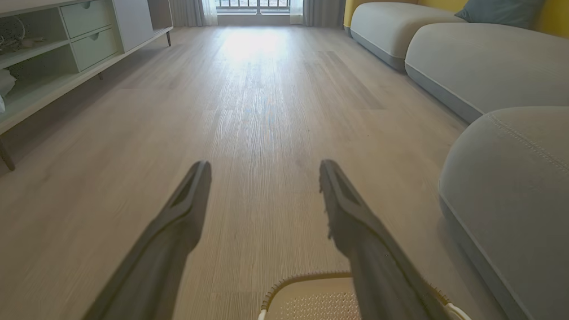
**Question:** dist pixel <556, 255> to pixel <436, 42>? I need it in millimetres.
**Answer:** Around 1228 millimetres

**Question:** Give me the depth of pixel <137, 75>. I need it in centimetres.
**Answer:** Around 171.7 centimetres

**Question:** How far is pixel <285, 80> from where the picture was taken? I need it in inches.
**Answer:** Around 65.0 inches

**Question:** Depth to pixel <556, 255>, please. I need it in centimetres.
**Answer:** Around 41.4 centimetres

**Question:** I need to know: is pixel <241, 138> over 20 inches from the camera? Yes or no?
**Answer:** Yes

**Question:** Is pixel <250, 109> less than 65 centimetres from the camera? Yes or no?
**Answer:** No

